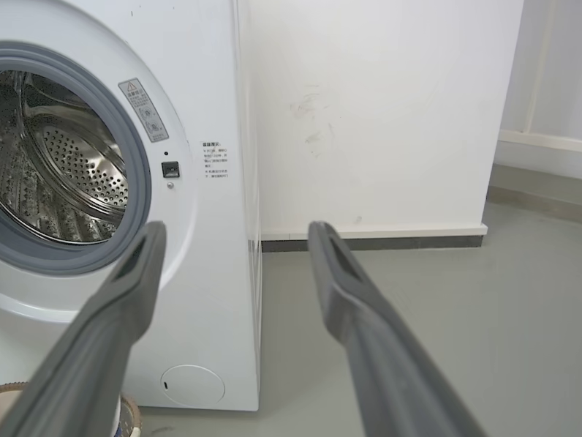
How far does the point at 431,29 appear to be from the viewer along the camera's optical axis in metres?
0.942

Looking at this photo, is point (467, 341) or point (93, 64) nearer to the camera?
point (93, 64)

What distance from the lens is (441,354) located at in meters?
0.825

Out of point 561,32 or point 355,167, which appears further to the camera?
point 561,32

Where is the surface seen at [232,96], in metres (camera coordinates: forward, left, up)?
(0.406, 0.067, 0.139)

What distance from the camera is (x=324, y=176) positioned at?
1.088 meters

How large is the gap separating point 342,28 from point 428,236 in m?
0.659

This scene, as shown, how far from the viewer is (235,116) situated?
1.366 feet

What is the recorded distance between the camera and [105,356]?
6.9 cm

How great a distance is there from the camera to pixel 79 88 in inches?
15.82

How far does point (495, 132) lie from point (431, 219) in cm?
28.8

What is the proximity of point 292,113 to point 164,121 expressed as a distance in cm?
61.6

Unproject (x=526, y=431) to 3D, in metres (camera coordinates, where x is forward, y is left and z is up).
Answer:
(0.676, -0.397, -0.363)

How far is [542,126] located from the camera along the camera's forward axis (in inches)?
60.04

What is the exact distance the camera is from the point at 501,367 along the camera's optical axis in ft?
2.631

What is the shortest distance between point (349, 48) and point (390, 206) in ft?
1.516

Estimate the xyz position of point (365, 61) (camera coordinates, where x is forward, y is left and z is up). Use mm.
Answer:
(962, -187, 401)

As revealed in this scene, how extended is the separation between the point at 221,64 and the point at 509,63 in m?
0.891

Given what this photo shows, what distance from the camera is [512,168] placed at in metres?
1.658

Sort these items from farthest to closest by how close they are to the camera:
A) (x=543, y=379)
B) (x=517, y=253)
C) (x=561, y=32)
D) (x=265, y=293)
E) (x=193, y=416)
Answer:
(x=561, y=32), (x=517, y=253), (x=265, y=293), (x=543, y=379), (x=193, y=416)

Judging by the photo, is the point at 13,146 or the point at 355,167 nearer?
the point at 13,146

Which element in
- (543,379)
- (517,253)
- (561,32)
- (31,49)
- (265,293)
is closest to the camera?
(31,49)

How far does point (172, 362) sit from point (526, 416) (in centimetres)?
63.2
